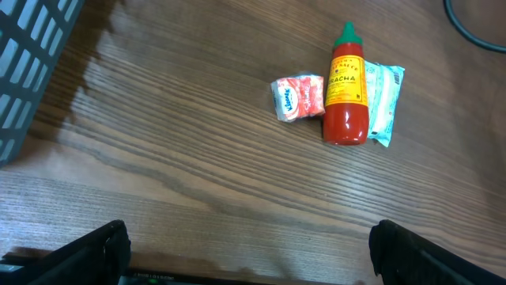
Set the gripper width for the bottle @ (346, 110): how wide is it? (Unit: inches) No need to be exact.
2 inches

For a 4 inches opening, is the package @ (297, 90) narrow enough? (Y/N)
Y

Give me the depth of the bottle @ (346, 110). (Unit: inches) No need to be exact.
13 inches

